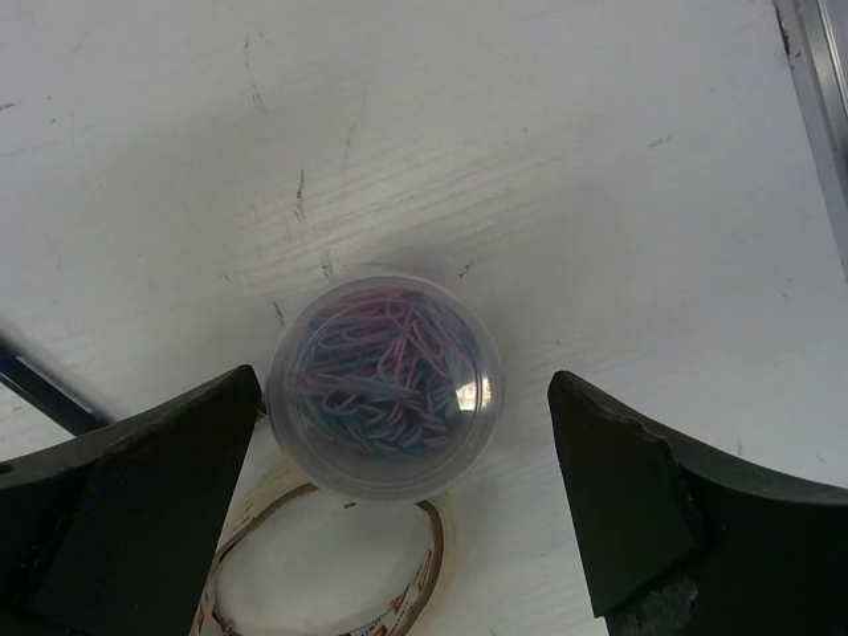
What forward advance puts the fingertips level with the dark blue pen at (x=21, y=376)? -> Approximately 0.4 in
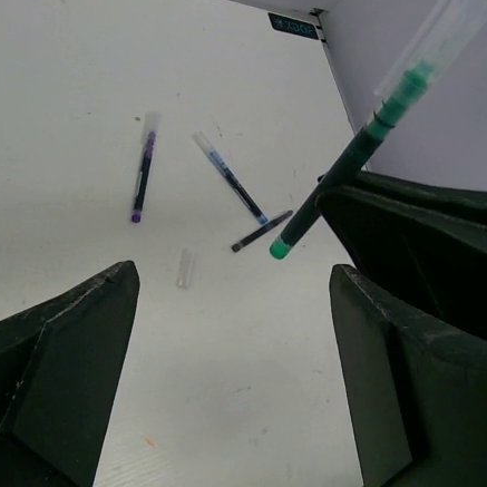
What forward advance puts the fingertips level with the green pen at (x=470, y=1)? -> Approximately 1.7 in
